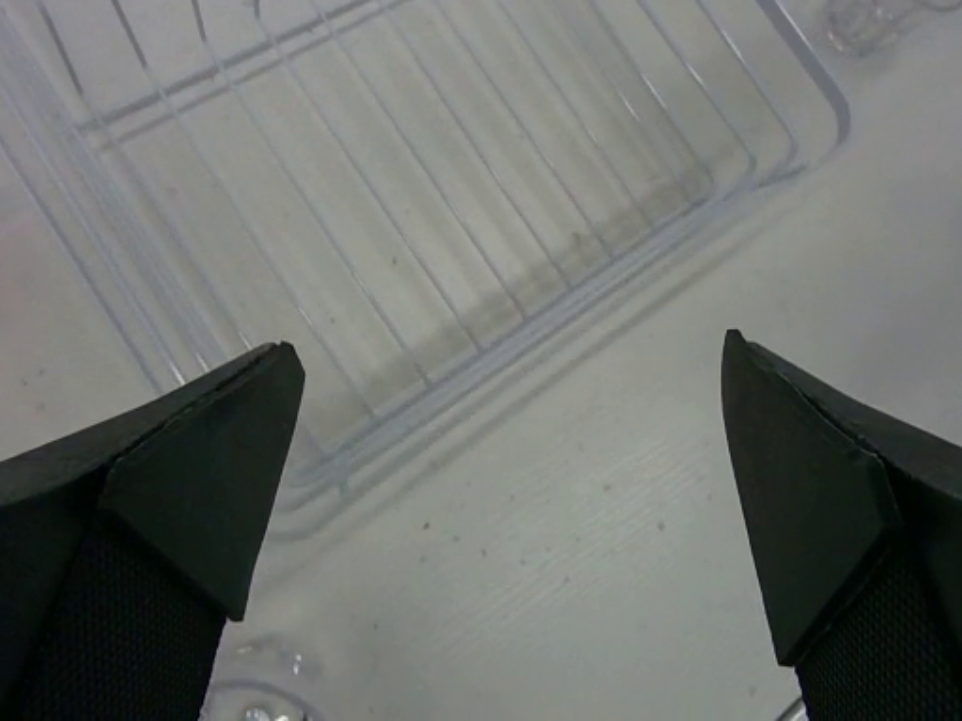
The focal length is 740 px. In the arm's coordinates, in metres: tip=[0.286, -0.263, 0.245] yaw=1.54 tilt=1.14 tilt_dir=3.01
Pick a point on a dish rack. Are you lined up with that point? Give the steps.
Dish rack: pixel (373, 95)
Spot straight below the gripper: (419, 454)
Gap right in the picture ≈ -0.034 m
Gap up in the picture ≈ 0.190 m
Picture right, in the arm's axes = (cos(yaw), sin(yaw)) = (cos(1.54), sin(1.54)) = (0.031, 1.000)
Picture up, in the arm's axes = (-sin(yaw), cos(yaw)) = (-1.000, 0.031)
Move = gap right * picture right + gap up * picture up = -0.034 * (0.031, 1.000) + 0.190 * (-1.000, 0.031) = (-0.191, -0.028) m
Target = tip + move = (0.286, -0.263) + (-0.191, -0.028) = (0.095, -0.291) m
Distance to move = sqrt((-0.191)^2 + (-0.028)^2) = 0.193 m
Lined up (within 0.02 m)? 0.193 >= 0.02, so no
